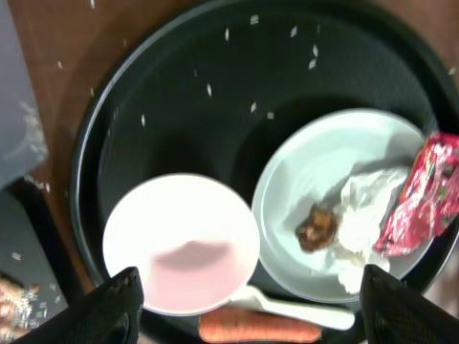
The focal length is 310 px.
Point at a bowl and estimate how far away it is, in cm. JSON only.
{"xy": [182, 227], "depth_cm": 27.3}
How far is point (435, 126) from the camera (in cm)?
29.6
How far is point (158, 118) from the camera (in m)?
0.261
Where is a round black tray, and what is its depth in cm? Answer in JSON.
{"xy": [203, 137], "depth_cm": 27.0}
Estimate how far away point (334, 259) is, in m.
0.305
